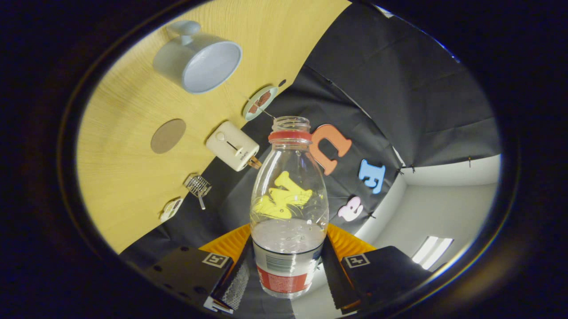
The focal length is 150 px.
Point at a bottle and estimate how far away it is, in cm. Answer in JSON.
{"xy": [289, 198], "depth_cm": 9.0}
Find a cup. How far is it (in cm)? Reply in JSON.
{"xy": [198, 74], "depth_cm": 9.6}
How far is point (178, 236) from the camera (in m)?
0.732
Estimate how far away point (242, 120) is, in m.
0.646
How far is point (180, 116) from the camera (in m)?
0.227
